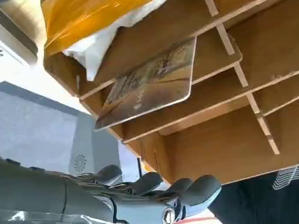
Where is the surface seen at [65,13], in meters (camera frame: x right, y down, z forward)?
(-0.052, -0.060, 0.157)

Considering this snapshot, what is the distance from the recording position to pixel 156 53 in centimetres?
14.8

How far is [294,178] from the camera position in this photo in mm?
745

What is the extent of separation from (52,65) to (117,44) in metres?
0.044

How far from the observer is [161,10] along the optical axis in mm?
155

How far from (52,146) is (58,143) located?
7.5cm

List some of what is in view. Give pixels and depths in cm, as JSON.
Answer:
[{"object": "card", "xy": [150, 84], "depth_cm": 12.9}]

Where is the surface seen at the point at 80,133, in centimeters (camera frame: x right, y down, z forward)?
(-36.5, 11.6, 134.9)

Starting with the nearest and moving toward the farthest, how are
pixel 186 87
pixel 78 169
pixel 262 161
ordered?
pixel 186 87 < pixel 262 161 < pixel 78 169

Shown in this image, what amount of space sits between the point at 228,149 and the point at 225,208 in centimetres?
56.1

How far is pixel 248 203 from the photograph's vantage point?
0.733 m

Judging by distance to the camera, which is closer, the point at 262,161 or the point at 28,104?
the point at 262,161

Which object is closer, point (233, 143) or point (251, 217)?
point (233, 143)

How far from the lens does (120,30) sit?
6.61 inches

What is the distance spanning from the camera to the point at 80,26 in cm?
14.7

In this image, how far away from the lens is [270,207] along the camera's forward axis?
726mm

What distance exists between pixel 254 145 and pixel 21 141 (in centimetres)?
223.7

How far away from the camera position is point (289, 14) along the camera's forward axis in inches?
6.51
